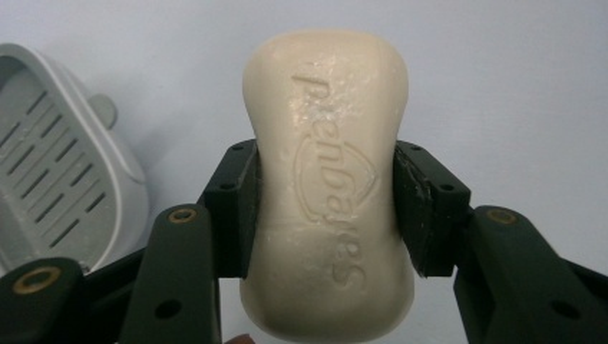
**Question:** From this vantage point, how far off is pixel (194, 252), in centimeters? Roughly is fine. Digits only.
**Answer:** 6

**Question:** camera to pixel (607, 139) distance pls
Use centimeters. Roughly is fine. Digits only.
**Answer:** 18

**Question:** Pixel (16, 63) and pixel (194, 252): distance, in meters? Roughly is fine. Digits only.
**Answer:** 0.18

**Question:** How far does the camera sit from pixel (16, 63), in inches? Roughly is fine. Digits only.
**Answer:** 6

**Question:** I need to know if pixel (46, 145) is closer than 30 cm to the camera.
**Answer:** yes

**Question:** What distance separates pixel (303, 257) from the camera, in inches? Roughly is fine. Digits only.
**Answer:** 3

